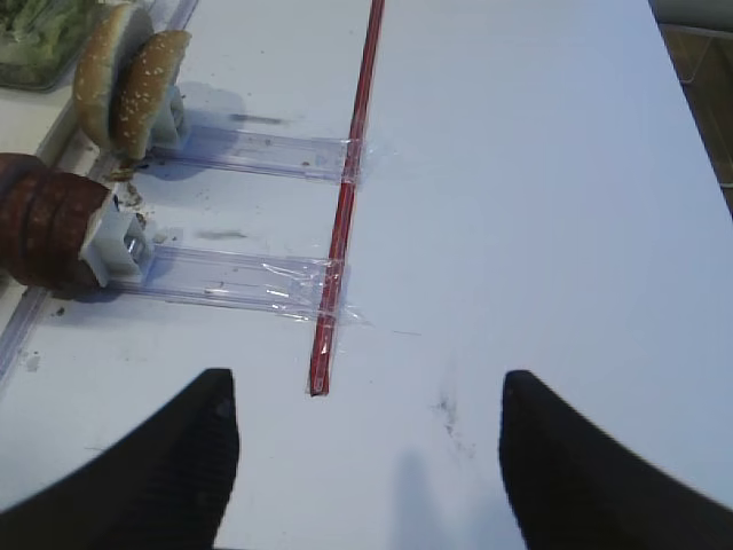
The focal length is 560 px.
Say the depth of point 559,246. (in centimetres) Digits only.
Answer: 35.0
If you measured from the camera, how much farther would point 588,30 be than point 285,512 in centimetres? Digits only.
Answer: 24.4
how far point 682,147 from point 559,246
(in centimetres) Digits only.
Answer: 14.6
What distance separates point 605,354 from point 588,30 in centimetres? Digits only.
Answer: 31.8
